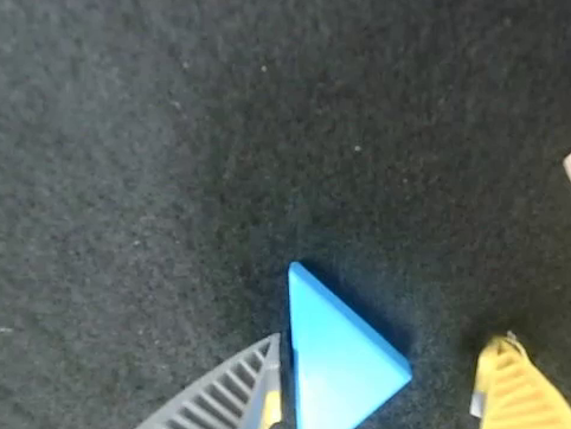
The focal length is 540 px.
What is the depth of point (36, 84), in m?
0.102
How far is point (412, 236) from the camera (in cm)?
10.9
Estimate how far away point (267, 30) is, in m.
0.096
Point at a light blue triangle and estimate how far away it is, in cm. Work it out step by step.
Pixel: (333, 365)
Edges: (293, 366), (406, 359)
Apparent size = sqrt((406 - 293)^2 + (366 - 359)^2) = 113 px
Real size: about 2.4 cm
Distance from the camera = focal length * real size / apparent size = 540 * 2.4 / 113 = 11.5 cm
